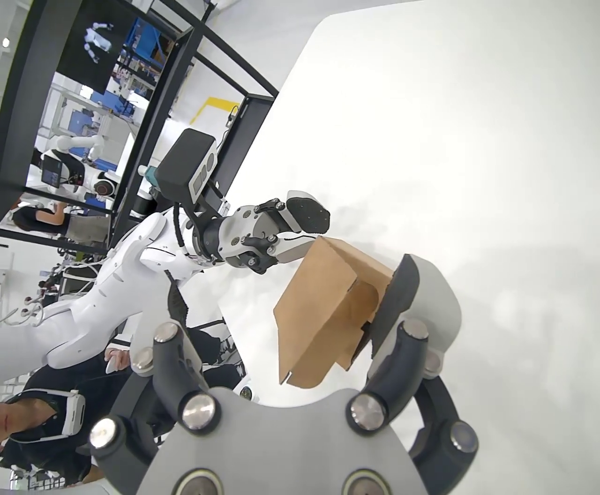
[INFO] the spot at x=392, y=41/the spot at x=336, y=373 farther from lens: The spot at x=392, y=41
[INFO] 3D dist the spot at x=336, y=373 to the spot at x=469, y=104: 0.33 meters
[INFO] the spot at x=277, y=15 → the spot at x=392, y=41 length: 2.28 meters
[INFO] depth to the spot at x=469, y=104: 0.22 meters
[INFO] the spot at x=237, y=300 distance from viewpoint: 0.42 meters
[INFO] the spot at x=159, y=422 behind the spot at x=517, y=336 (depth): 0.61 meters
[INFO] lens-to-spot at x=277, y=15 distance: 1.80 meters
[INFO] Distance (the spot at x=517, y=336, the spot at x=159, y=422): 1.03 meters
